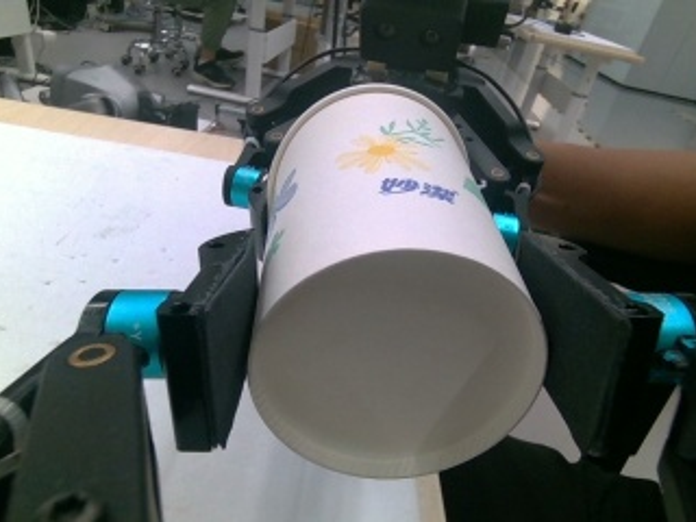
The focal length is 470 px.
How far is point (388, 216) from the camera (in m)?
0.083
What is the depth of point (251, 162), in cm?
17.8
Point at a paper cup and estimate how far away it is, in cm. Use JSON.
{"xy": [396, 364], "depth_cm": 8.4}
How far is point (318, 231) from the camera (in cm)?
8.6
